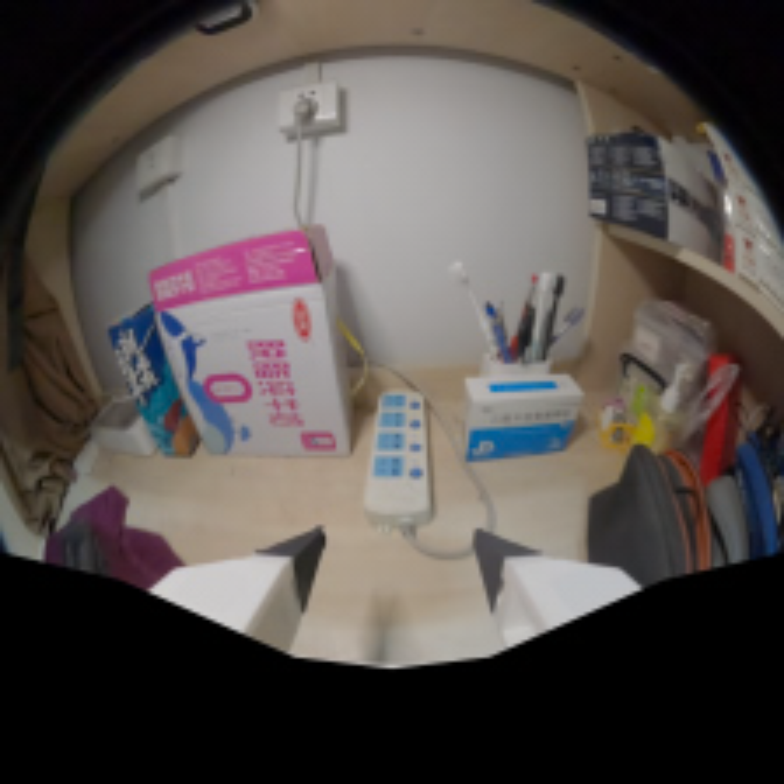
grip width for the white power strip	63 millimetres
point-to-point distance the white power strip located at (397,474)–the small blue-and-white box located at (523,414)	161 millimetres
